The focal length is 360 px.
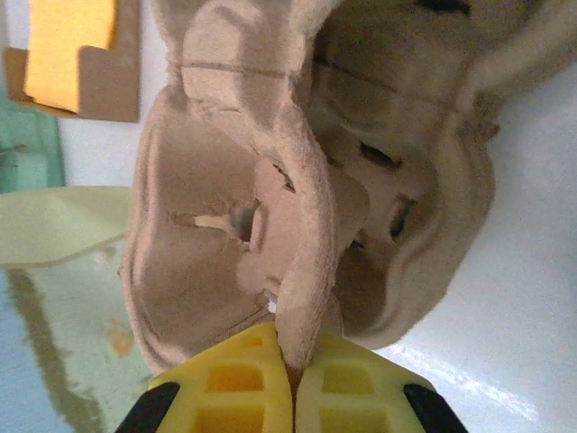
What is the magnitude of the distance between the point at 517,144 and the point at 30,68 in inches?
20.92

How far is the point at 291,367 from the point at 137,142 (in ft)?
1.172

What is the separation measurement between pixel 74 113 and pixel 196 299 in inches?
13.99

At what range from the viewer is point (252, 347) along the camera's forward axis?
7.8cm

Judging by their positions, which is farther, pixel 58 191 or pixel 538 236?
pixel 58 191

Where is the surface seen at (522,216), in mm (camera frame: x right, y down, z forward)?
(114, 0, 169)

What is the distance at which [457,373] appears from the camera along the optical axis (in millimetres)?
200

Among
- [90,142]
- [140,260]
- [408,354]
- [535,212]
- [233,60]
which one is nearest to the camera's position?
[233,60]

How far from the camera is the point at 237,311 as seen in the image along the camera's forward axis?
12.5 centimetres

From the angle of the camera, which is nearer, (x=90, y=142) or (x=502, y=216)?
(x=502, y=216)

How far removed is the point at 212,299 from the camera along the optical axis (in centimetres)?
12.7

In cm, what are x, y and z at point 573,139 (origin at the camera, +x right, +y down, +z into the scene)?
(12.5, -3.4, 15.3)

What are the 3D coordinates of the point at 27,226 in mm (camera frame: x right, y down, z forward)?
(-146, 6, 198)

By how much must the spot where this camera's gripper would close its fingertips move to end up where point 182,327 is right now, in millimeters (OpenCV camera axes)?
(-37, 4, 26)

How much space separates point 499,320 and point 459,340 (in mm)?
25

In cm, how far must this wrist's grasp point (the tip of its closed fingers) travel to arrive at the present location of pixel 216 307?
4.1

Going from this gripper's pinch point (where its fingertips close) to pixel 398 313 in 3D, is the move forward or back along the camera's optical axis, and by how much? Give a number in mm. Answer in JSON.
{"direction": "forward", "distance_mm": 41}

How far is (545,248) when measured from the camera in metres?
0.165

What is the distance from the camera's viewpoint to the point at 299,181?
7.1 centimetres

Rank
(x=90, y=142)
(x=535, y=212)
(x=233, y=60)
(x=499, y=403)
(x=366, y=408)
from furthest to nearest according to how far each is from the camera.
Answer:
(x=90, y=142) > (x=499, y=403) > (x=535, y=212) > (x=233, y=60) > (x=366, y=408)

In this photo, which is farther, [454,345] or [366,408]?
[454,345]

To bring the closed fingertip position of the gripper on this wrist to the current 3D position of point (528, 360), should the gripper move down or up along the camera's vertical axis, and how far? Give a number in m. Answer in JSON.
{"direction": "down", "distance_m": 0.039}

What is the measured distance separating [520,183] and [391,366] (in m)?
0.141

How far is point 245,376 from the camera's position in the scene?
0.236 feet

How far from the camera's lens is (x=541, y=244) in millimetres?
166

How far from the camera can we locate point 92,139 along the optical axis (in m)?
0.436

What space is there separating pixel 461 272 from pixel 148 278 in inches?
6.24
